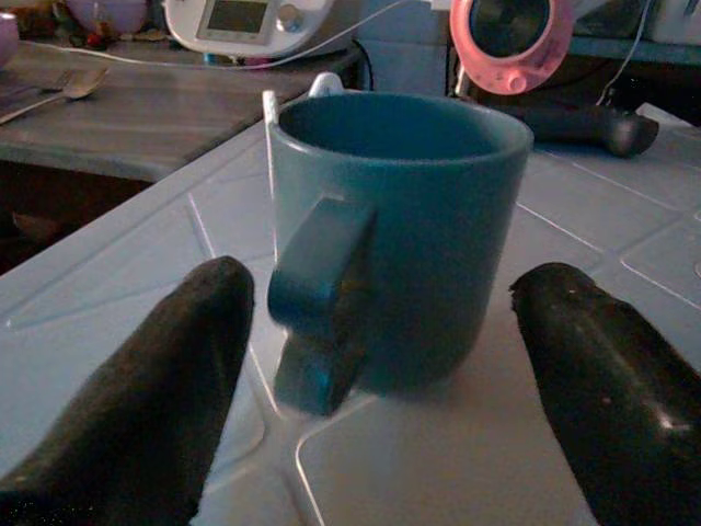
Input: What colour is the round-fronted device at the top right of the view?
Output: It is pink with a dark centre.
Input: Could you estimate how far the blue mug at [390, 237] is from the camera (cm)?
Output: 9.7
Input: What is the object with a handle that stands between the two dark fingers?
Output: A mug
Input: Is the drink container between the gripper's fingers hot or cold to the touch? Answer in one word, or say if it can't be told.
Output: Unknown
